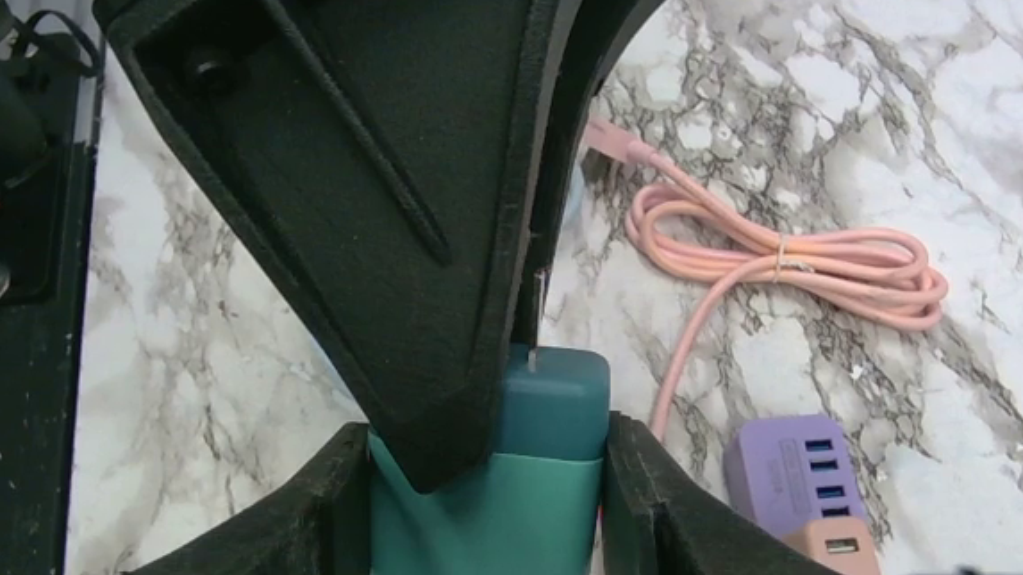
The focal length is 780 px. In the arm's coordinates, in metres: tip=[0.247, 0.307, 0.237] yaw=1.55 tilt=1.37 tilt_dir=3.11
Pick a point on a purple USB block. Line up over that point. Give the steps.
Purple USB block: at (790, 477)
Spot straight below the gripper: (495, 434)
Offset right in the image ~ 0.128 m
Offset up in the image ~ 0.052 m, ignoring height (the point only appears below the landing spot because of the viewpoint)
Image right, in the arm's axes = (cos(yaw), sin(yaw)) = (cos(1.55), sin(1.55)) = (0.021, 1.000)
Image up, in the arm's axes = (-sin(yaw), cos(yaw)) = (-1.000, 0.021)
Move = offset right * image right + offset up * image up = 0.128 * (0.021, 1.000) + 0.052 * (-1.000, 0.021) = (-0.049, 0.129) m
Target = tip + move = (0.247, 0.307) + (-0.049, 0.129) = (0.198, 0.436) m
Distance to move = sqrt((-0.049)**2 + 0.129**2) = 0.138 m
Lined up before moving (within 0.02 m)? 0.138 >= 0.02, so no
